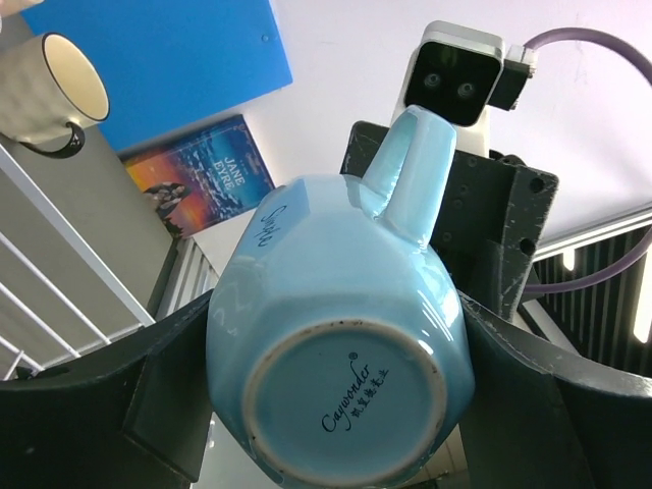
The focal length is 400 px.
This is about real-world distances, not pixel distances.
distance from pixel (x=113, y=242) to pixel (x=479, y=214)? approximately 47.1 centimetres
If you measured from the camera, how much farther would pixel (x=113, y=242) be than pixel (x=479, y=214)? approximately 30.6 centimetres
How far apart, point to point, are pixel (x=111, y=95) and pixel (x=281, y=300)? approximately 60.1 centimetres
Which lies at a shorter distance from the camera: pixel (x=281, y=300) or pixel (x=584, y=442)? pixel (x=584, y=442)
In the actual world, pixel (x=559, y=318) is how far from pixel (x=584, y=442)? approximately 362.3 centimetres
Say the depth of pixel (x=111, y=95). approximately 55.4 centimetres
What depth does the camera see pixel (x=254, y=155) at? approximately 64.7 centimetres
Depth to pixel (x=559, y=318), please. approximately 316.3 centimetres
